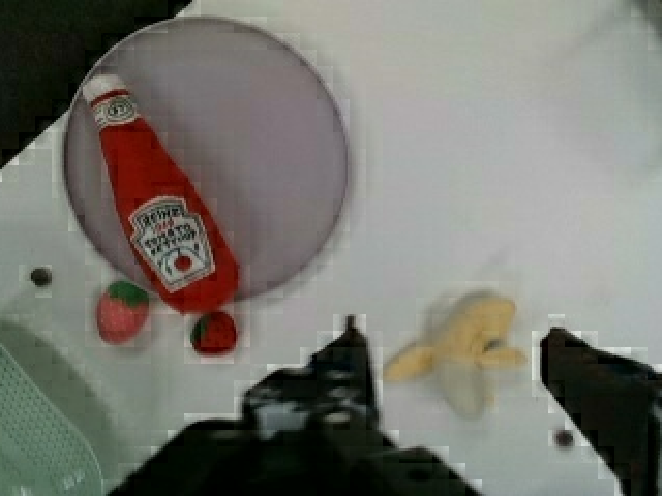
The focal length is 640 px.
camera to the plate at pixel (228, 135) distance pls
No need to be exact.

The plate at pixel (228, 135) sits about 0.55 metres away.

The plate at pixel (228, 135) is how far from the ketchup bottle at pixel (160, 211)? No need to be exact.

Around 0.10 metres.

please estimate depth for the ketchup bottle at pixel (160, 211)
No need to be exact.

Estimated at 0.50 metres.

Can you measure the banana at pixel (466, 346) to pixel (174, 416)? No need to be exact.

Just about 0.26 metres.

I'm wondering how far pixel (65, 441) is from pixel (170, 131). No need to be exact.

roughly 0.28 metres

